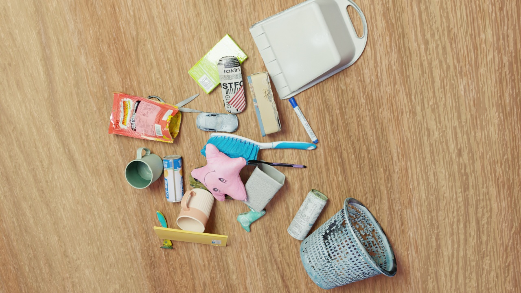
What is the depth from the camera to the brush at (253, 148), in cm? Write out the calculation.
Edges: (209, 136), (316, 148)
Physical size across the line of sight ≈ 30.2 cm
Apparent size = √((316 − 209)² + (148 − 136)²) = 108 px
Focal length ≈ 370 px
Distance from the camera = focal length × physical size ÷ apparent size = 370 × 30.2 ÷ 108 = 103.5 cm
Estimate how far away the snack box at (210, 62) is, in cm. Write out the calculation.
Edges: (197, 83), (238, 45)
Physical size across the line of sight ≈ 15.6 cm
Apparent size = √((238 − 197)² + (83 − 45)²) = 56 px
Distance from the camera = focal length × physical size ÷ apparent size = 370 × 15.6 ÷ 56 = 103.1 cm
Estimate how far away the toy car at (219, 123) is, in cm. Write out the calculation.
Edges: (196, 121), (238, 123)
Physical size across the line of sight ≈ 12.2 cm
Apparent size = √((238 − 196)² + (123 − 121)²) = 42 px
Distance from the camera = focal length × physical size ÷ apparent size = 370 × 12.2 ÷ 42 = 107.5 cm
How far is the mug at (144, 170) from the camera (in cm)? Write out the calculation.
Edges: (154, 153), (132, 187)
Physical size across the line of sight ≈ 11.6 cm
Apparent size = √((154 − 132)² + (187 − 153)²) = 40 px
Distance from the camera = focal length × physical size ÷ apparent size = 370 × 11.6 ÷ 40 = 107.3 cm
